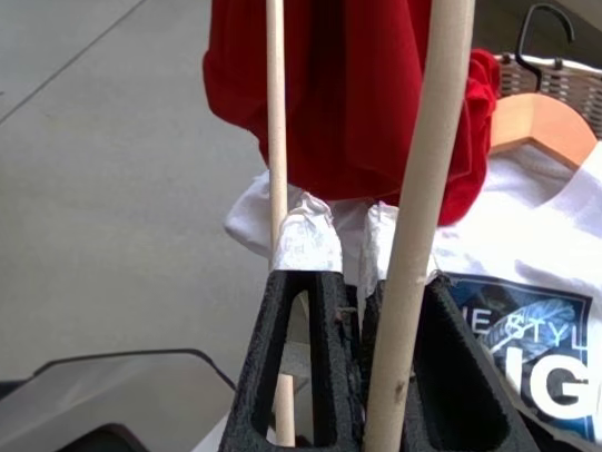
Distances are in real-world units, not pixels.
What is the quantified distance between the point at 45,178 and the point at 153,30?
0.930 ft

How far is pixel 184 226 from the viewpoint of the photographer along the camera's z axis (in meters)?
0.984

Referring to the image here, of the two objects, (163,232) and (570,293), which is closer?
(570,293)

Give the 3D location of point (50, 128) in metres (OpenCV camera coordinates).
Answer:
(-0.377, -0.146, 1.076)

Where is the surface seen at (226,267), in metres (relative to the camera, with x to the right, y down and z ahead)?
(-0.100, 0.055, 0.954)

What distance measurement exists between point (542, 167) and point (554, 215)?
0.152 feet

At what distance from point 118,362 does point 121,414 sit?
0.050 m

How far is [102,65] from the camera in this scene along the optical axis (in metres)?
1.108

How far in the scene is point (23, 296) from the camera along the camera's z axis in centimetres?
97.8

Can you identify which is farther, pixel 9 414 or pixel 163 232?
pixel 163 232

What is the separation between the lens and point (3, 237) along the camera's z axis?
1.017 meters

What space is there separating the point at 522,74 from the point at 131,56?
26.43 inches

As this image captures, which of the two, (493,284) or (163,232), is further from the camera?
(163,232)

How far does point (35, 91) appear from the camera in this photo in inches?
43.60

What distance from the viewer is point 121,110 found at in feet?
3.513

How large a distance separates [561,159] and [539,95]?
62 millimetres

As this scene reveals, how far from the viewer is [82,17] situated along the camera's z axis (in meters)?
1.147

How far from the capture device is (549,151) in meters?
0.578

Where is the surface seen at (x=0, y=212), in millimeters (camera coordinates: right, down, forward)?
(-437, -20, 1034)

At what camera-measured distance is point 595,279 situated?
1.703 feet

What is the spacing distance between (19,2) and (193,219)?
1.678 ft
